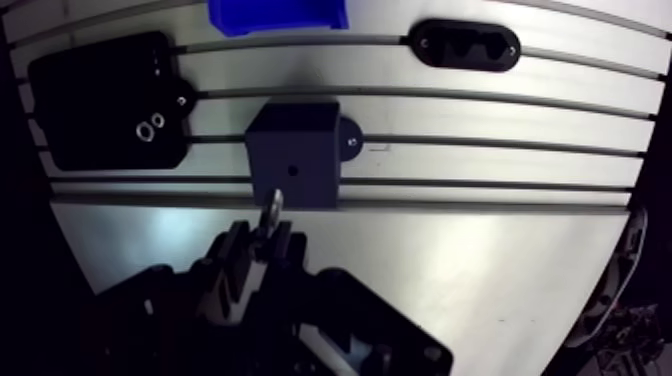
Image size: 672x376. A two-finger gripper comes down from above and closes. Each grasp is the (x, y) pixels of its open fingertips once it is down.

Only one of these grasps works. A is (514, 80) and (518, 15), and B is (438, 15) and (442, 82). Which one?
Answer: B

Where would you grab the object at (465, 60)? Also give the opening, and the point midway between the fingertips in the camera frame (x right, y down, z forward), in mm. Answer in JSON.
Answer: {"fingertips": [[426, 41], [518, 61]], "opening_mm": 89, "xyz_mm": [125, -130, 304]}

